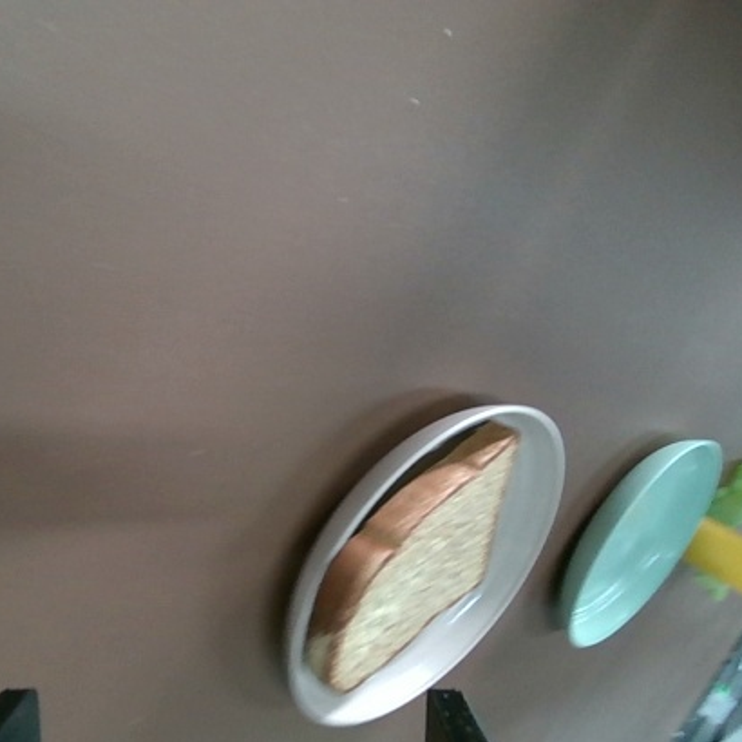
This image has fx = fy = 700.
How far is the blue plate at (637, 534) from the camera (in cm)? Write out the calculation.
True span ≈ 18.6 cm
Opposite edges: (569, 637), (701, 440)
Span in pixels = sqrt((701 - 569)^2 + (637 - 440)^2) = 237 px
Distance from the camera = focal length * true span / span in pixels = 700 * 18.6 / 237 = 54.9 cm
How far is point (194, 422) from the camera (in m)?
0.253
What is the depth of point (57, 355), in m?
0.208
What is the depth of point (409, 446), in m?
0.309
